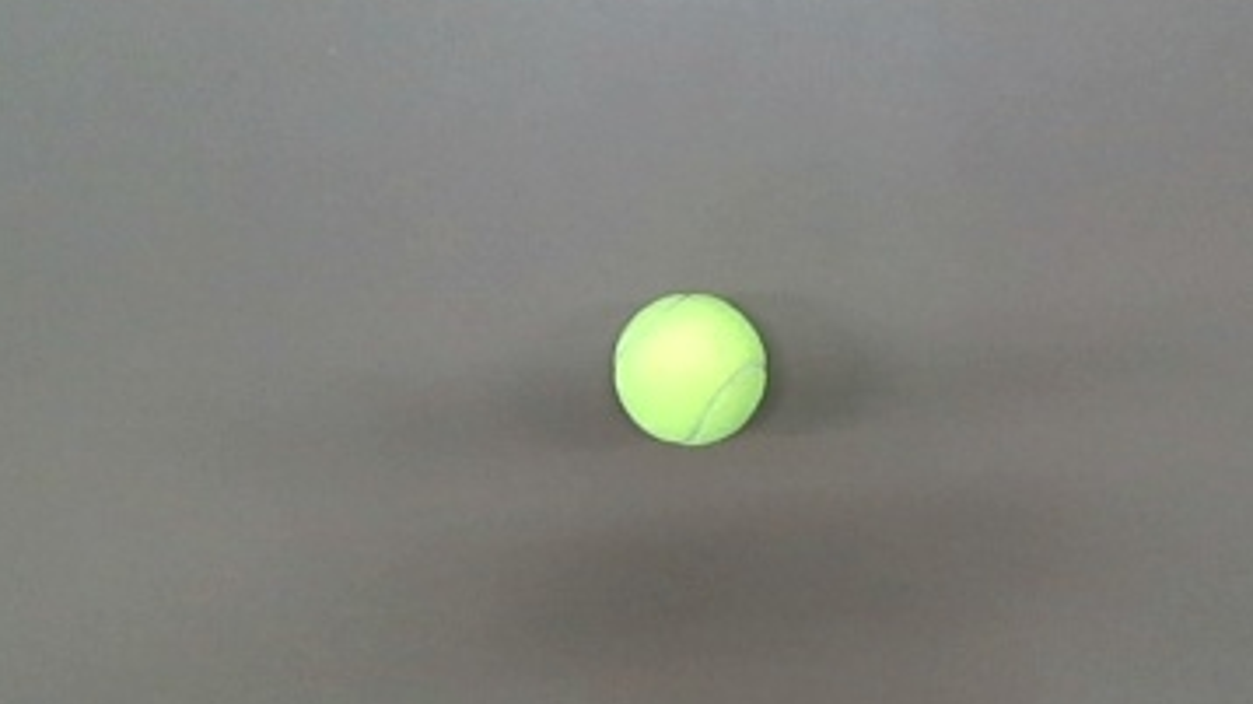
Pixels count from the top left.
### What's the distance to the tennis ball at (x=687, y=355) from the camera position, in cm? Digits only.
57.6

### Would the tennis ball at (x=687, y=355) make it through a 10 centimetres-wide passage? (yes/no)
yes

